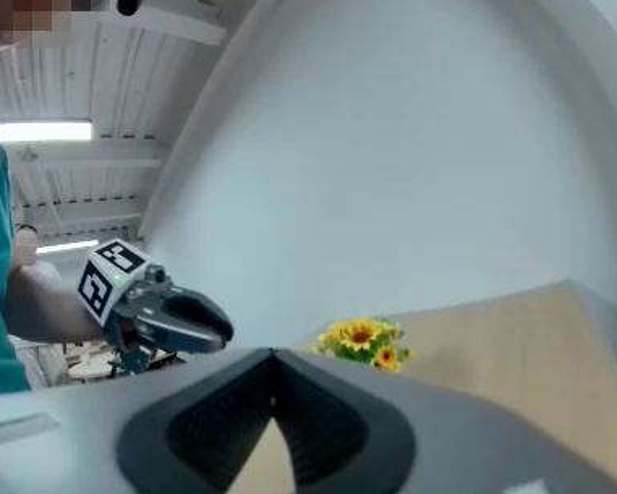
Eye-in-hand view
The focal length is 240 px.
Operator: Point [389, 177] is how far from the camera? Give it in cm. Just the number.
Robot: 96
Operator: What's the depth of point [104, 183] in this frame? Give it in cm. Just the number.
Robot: 255
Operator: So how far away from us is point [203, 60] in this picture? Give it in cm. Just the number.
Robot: 147
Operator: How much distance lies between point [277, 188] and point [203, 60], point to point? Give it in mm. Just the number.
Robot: 1244
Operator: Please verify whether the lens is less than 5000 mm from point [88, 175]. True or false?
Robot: true
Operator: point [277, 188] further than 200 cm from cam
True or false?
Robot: false
